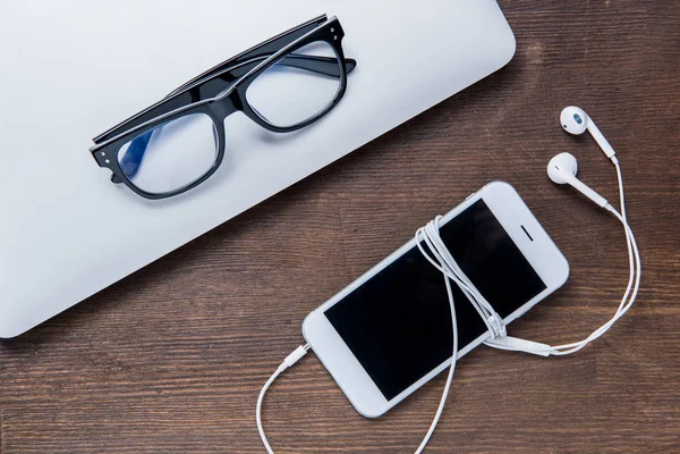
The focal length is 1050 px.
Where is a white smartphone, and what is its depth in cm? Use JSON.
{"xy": [418, 309], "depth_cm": 57.5}
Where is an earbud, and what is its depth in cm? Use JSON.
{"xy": [568, 176], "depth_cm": 56.9}
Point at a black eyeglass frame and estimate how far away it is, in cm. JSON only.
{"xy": [223, 99], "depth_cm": 52.1}
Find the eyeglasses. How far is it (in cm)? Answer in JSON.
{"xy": [223, 92], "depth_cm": 52.4}
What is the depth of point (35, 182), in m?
0.52
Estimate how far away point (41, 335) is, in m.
0.56
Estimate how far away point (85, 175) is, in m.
0.52
